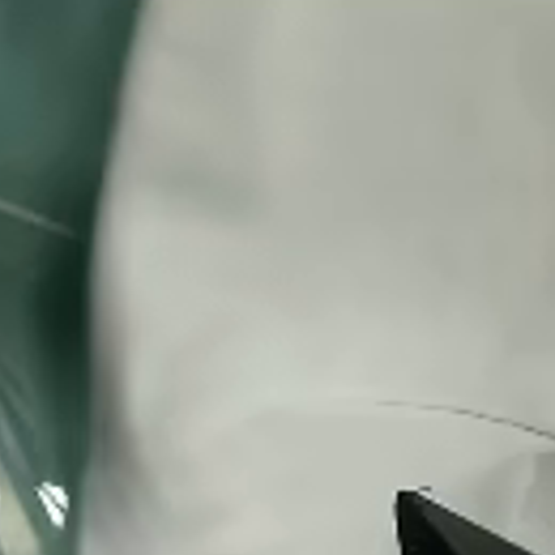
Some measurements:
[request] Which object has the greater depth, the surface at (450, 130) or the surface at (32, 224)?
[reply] surface at (450, 130)
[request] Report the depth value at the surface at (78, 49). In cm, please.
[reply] 14.9
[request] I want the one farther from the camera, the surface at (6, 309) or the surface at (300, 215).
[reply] surface at (300, 215)
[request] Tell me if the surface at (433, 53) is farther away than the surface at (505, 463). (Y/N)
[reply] N.
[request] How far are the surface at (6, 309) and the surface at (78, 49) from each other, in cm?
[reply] 4.3
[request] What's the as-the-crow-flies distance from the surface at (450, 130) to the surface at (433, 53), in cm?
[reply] 1.9
